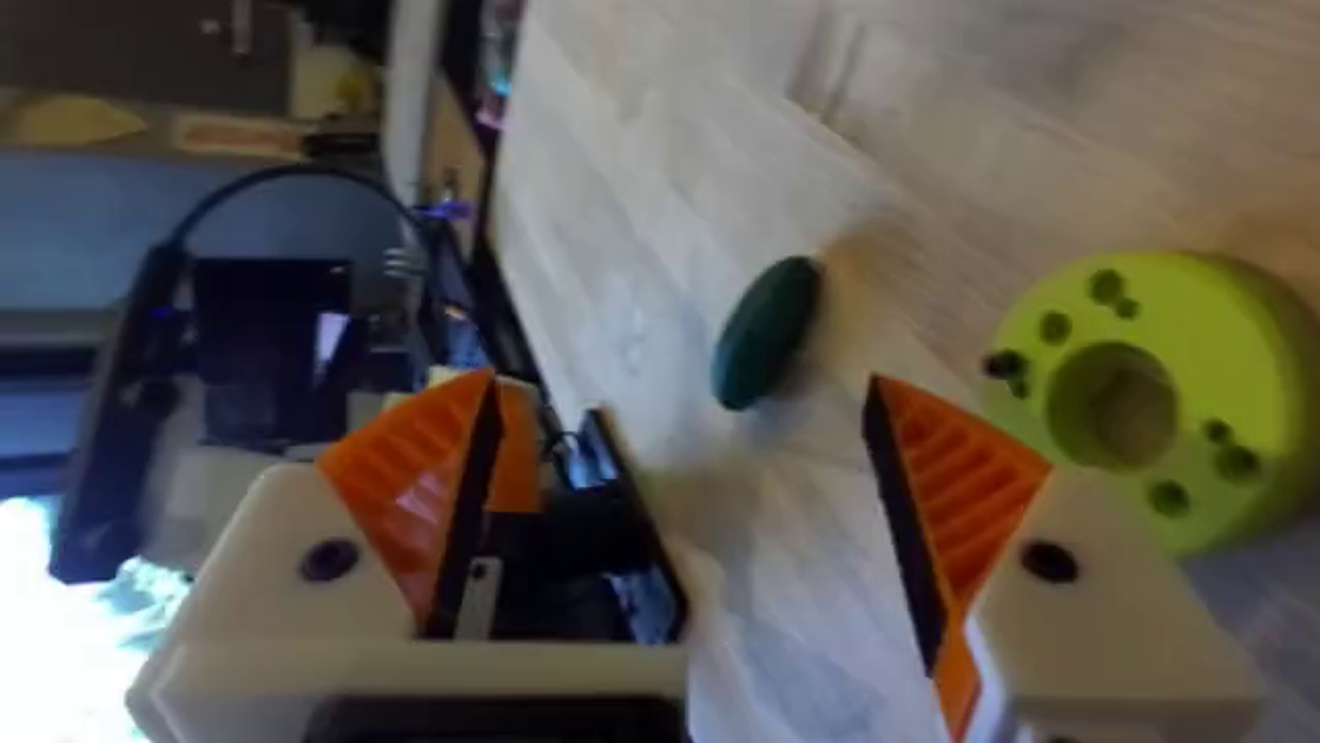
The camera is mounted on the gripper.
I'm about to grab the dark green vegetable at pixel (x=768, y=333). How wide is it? 37 millimeters.
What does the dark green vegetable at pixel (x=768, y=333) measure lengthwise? 87 millimeters.
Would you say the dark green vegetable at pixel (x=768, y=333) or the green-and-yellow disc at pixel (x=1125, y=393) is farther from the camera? The dark green vegetable.
